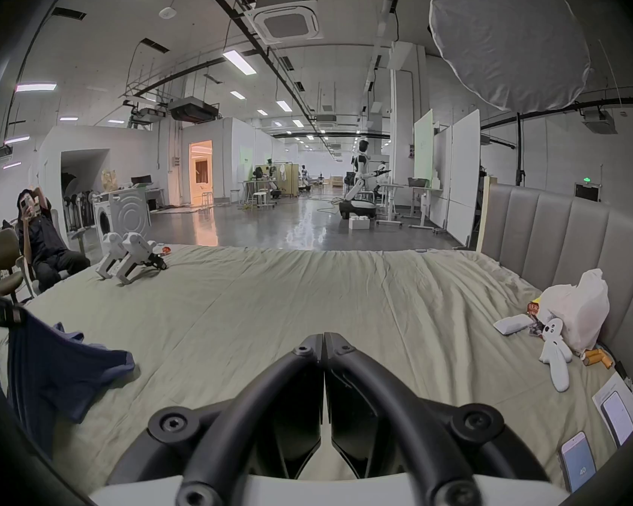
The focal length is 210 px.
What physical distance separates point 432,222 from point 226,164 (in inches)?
244.53

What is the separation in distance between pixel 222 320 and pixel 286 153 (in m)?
7.271

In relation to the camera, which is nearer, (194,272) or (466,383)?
(466,383)

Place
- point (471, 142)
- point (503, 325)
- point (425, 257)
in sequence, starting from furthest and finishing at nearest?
point (471, 142)
point (425, 257)
point (503, 325)

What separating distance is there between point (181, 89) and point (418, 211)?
27.095 feet

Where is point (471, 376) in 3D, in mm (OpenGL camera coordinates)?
(279, -232, -281)

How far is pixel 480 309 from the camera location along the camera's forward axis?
45.7 cm

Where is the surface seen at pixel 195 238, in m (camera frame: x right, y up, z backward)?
(-1.995, 0.215, -3.162)

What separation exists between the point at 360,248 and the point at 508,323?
2.211m

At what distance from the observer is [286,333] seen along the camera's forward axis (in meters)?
0.443

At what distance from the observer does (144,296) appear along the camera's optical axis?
21.21 inches

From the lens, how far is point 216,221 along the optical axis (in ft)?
14.222

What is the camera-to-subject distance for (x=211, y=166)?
638.3cm

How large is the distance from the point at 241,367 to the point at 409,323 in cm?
37.8

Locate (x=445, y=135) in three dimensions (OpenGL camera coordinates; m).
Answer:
(2.129, 1.942, -2.754)

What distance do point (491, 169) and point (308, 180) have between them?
7023 mm

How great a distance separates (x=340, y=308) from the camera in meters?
0.530

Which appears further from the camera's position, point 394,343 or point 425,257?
point 425,257

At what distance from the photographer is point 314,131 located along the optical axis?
263.28 inches

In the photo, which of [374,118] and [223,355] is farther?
[374,118]

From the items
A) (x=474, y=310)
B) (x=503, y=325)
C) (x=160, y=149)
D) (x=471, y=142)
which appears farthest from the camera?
(x=160, y=149)

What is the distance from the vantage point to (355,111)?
634.5cm

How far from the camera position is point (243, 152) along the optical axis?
656.6 centimetres
